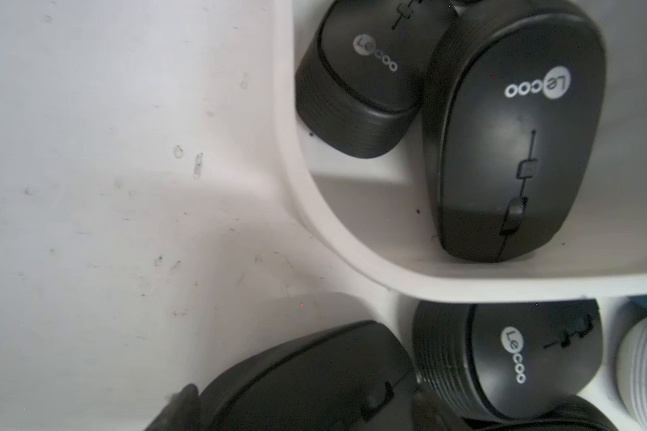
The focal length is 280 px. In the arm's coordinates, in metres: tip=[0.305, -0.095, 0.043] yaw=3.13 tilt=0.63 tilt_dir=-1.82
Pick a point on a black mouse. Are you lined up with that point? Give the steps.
Black mouse: at (296, 425)
Where the gripper would land, going straight down: (301, 389)
Error right in the picture ≈ -0.002 m
Error up in the picture ≈ -0.010 m
Picture right, in the arm's axes = (cos(yaw), sin(yaw)) = (cos(3.13), sin(3.13)) = (-1.000, 0.012)
Picture up, in the arm's axes = (-sin(yaw), cos(yaw)) = (-0.012, -1.000)
Move = error right × picture right + error up × picture up = -0.002 × (-1.000, 0.012) + (-0.010) × (-0.012, -1.000) = (0.002, 0.010) m
Goal = tip + move = (0.305, -0.095) + (0.002, 0.010) = (0.307, -0.085) m
Length of the move = √(0.002² + 0.010²) = 0.010 m
Lined up (within 0.02 m)? 0.010 < 0.02, so yes
